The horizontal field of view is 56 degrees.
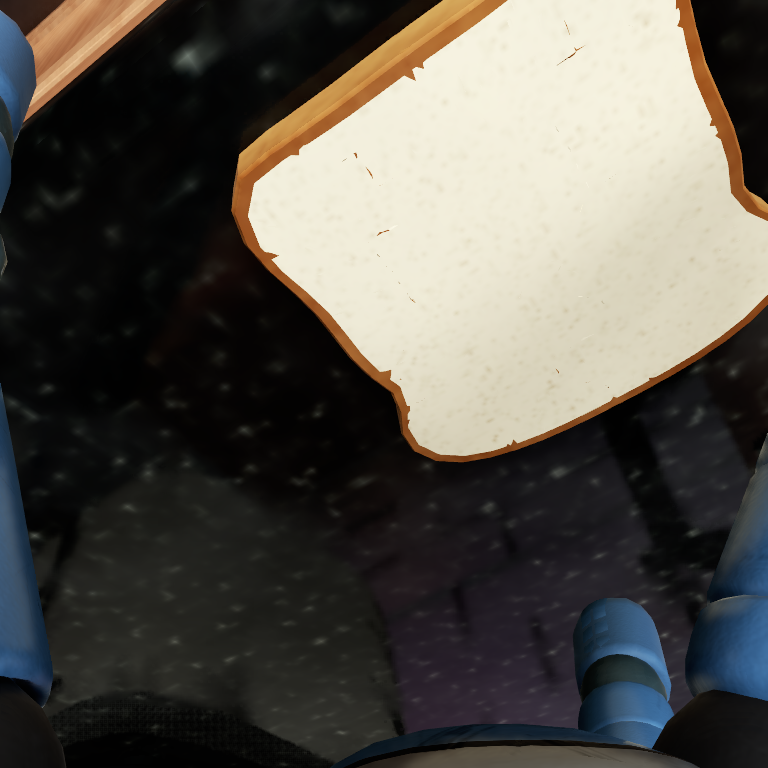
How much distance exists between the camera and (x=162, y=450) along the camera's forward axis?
0.212m

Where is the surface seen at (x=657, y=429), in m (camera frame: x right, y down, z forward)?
(0.087, 0.015, 0.232)

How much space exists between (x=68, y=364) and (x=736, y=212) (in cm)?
16.8

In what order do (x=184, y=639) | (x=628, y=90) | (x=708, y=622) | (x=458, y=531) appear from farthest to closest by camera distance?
(x=184, y=639) → (x=458, y=531) → (x=628, y=90) → (x=708, y=622)

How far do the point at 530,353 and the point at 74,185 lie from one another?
0.115m

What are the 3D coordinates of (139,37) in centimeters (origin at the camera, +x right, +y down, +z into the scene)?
(-5.1, -7.2, 15.1)

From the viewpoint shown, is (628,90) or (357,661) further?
(357,661)

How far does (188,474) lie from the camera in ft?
0.721

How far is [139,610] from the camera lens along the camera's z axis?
0.262m

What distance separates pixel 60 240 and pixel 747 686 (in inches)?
6.34

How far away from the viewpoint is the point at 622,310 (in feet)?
0.596

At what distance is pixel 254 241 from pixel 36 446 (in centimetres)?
9.8

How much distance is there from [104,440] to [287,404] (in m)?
0.053

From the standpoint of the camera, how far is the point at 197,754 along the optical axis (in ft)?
1.122

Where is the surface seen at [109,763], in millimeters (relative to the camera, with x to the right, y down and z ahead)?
(-128, 177, 337)

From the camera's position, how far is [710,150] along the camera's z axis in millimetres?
156

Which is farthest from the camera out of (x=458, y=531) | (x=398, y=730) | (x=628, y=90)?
(x=398, y=730)

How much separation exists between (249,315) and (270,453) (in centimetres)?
5.1

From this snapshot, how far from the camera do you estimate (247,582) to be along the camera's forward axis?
0.259 metres

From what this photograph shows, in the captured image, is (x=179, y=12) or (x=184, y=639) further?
(x=184, y=639)

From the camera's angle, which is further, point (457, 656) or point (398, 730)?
point (398, 730)

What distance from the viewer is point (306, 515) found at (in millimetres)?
239

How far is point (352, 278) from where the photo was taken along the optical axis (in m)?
0.166
